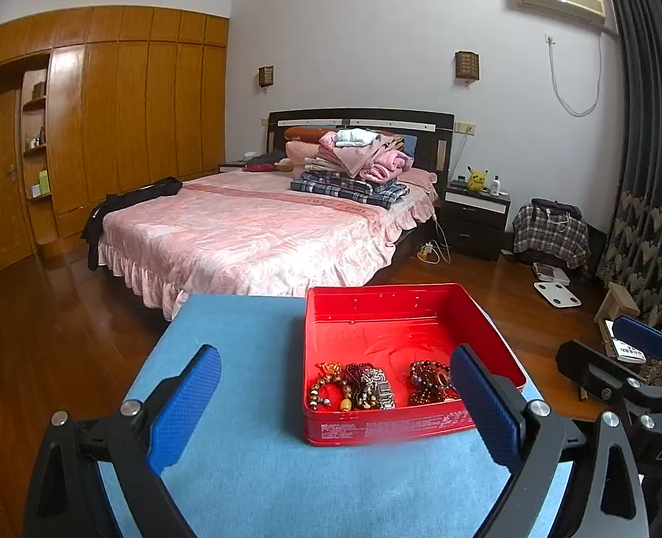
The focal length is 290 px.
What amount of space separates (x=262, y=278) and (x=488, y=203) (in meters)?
1.683

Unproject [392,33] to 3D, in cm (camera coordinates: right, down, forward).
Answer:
(53.1, -206.5, 189.6)

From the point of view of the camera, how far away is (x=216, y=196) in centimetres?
147.1

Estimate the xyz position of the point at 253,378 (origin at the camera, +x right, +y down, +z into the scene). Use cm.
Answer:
(-10.0, 14.2, 35.1)

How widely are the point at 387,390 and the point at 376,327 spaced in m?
0.144

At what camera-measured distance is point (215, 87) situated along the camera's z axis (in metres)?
2.922

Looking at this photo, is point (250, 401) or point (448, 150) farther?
point (448, 150)

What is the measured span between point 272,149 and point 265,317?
2.892 meters

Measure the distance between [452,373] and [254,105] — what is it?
355.6 centimetres

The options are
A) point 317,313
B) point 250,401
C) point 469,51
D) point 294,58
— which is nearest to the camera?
point 250,401

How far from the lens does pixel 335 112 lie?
8.085 ft

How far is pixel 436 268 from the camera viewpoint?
70.61 inches

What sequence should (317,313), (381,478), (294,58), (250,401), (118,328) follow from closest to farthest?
(381,478) < (250,401) < (317,313) < (118,328) < (294,58)

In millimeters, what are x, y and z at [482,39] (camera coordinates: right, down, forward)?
(1205, -1843, 1543)

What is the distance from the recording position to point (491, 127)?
6.061 feet

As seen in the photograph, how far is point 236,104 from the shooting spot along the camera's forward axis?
10.040 ft

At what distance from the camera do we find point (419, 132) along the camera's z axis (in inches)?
83.40

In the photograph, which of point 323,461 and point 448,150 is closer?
point 323,461

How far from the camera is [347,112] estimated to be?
240.5 cm

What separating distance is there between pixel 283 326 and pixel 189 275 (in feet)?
1.622

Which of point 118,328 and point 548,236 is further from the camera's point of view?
point 548,236

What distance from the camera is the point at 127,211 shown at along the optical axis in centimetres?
125.8

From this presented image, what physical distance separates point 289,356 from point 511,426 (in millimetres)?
357
